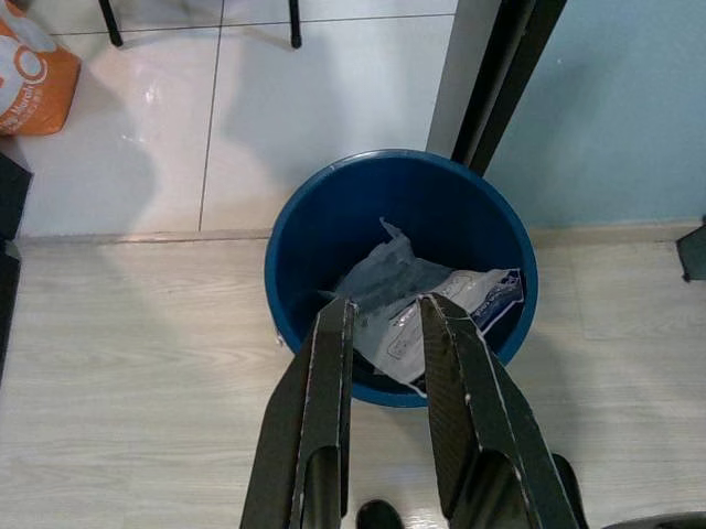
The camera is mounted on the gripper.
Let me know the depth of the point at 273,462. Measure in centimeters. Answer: ~6.5 cm
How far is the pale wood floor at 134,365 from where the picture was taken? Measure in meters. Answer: ~0.760 m
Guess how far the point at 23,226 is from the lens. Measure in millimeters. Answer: ~846 mm
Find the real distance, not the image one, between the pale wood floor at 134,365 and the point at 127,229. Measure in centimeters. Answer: ~25.7 cm
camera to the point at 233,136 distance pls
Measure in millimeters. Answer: ~909 mm
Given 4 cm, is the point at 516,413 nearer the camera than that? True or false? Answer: false
